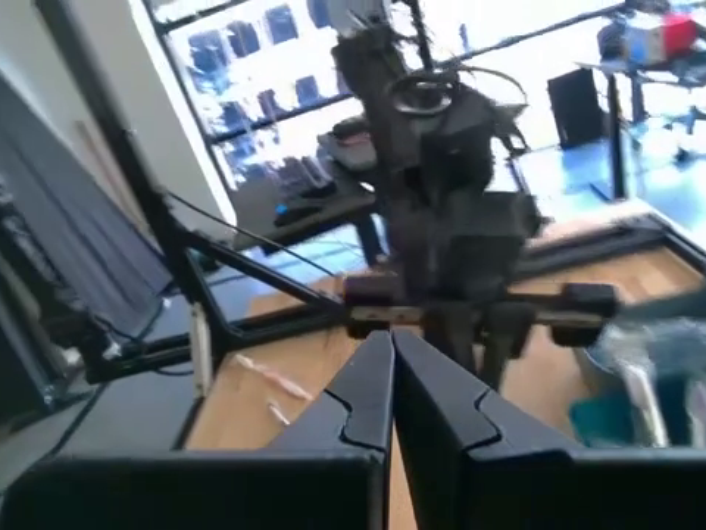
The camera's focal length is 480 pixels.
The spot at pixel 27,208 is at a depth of 242 cm.
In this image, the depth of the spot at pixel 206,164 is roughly 362 cm.
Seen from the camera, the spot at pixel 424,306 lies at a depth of 32 cm.
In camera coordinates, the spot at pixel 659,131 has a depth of 327 cm.
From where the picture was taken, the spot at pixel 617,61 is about 217 cm away.
